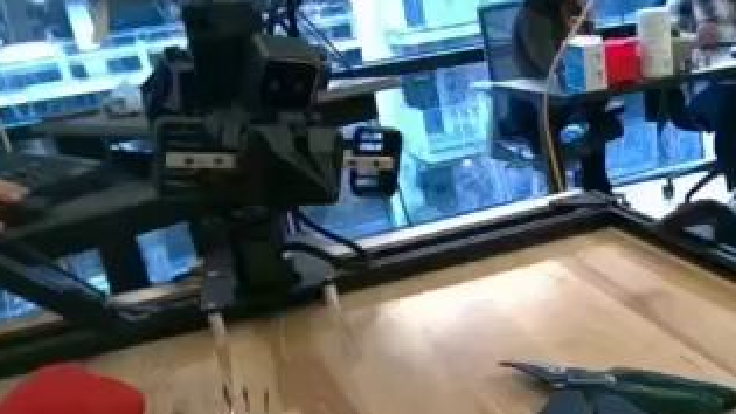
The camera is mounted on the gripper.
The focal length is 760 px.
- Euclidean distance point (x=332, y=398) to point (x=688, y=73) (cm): 238.2
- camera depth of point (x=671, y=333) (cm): 52.8
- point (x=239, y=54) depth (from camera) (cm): 63.1
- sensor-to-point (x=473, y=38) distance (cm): 362.7
